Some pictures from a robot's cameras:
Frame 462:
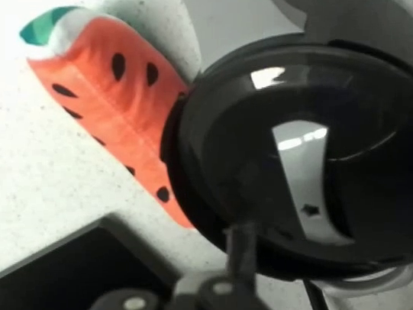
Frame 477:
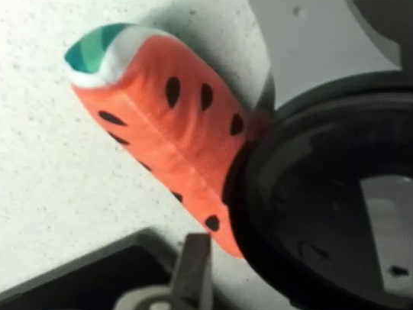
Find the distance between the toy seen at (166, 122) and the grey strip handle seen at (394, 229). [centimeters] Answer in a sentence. I get 9.1 centimetres.
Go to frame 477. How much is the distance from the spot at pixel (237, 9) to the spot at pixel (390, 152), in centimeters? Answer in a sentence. I'd say 10.8 centimetres.
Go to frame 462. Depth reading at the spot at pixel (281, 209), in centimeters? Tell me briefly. Depth: 20.3 centimetres.
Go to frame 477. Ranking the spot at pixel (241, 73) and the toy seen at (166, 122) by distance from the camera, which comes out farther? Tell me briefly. The spot at pixel (241, 73), I'd say.
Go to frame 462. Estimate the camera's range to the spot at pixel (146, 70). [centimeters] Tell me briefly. Close to 24.6 centimetres.
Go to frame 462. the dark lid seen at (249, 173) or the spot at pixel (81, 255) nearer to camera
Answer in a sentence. The dark lid seen at (249, 173) sits closer.
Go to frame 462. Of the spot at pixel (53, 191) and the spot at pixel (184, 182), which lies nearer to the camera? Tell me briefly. The spot at pixel (184, 182), by the look of it.
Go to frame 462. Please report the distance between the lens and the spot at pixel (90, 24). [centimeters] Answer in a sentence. That's 22.3 centimetres.
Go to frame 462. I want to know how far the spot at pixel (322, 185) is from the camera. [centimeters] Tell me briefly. About 19.1 centimetres.
